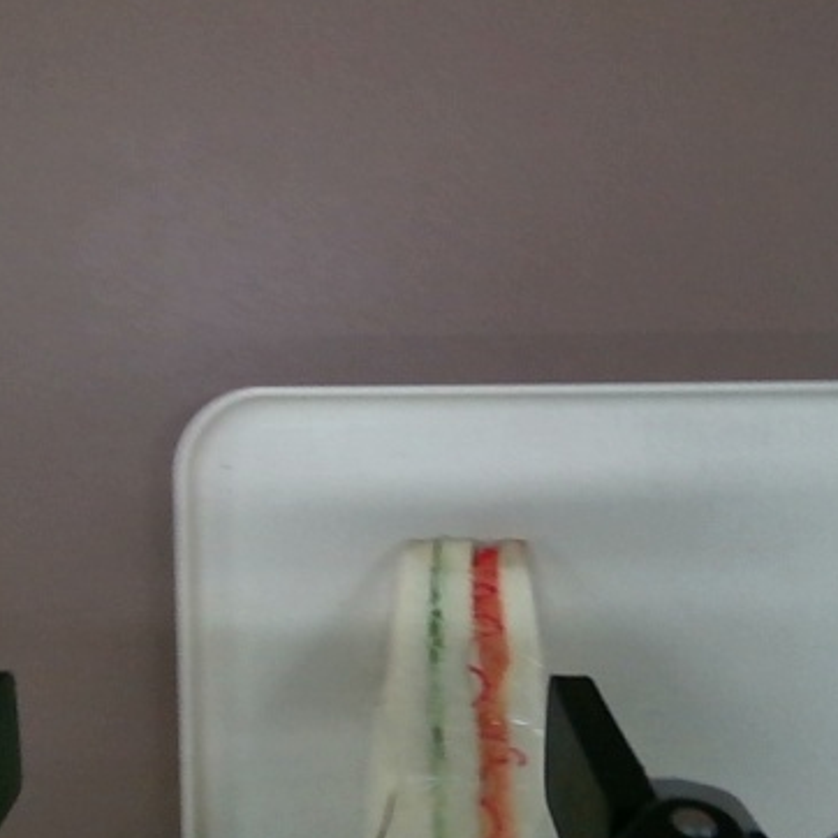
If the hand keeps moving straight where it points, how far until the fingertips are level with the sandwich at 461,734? Only counting the approach direction, the sandwich at 461,734 is forward of the fingertip plane by 12.6 cm.
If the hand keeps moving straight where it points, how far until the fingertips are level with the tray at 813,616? Only counting the approach direction, the tray at 813,616 is forward of the fingertip plane by 17.9 cm.
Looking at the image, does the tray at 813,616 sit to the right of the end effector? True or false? True.
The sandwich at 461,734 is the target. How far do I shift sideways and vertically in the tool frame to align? To line the gripper up with the sandwich at 461,734 in its own frame, it should move 4.9 cm right and 8.3 cm down.
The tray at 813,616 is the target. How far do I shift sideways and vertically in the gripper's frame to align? The sideways and vertical offset from the gripper's axis to the tray at 813,616 is 19.3 cm right and 6.4 cm down.
